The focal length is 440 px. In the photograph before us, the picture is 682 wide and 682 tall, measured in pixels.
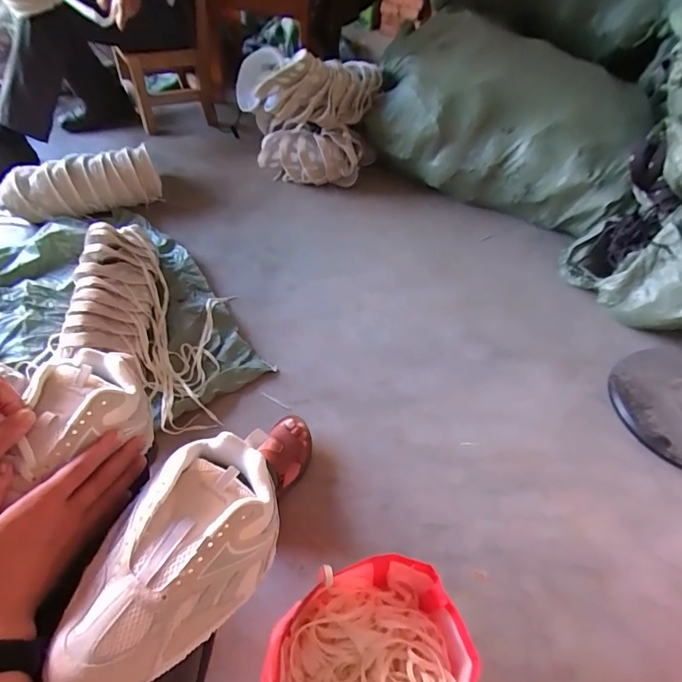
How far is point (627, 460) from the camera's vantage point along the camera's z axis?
40.44 inches

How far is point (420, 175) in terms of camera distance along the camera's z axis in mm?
1497

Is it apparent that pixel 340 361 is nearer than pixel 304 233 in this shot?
Yes

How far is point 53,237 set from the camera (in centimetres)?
111.0

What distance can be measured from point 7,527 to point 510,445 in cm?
94.0

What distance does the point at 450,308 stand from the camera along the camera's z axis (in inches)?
49.84

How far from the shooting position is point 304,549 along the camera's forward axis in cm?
83.4

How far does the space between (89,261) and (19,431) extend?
656 mm

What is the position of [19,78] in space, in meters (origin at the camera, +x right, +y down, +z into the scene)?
(-0.895, -0.730, 1.253)

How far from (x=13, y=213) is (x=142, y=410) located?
1040mm

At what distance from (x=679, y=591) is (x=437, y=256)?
100.0 centimetres

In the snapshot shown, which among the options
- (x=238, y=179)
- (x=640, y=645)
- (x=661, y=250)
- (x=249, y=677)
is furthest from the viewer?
(x=238, y=179)

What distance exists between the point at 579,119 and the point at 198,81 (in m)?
1.256

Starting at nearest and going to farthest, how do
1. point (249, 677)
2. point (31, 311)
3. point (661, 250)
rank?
point (249, 677) → point (31, 311) → point (661, 250)

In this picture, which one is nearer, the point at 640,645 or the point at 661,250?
the point at 640,645

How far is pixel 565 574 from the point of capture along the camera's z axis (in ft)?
2.857

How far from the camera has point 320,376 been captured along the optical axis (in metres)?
1.104

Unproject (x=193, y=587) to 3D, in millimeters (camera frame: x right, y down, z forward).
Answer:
(-125, 208, 367)

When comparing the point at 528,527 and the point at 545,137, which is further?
the point at 545,137

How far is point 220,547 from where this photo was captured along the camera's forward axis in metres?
0.376

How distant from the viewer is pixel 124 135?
1.443 metres

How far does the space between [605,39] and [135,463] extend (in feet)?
6.508

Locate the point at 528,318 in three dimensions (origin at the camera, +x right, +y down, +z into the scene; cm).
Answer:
(53.1, -6.3, 127.1)
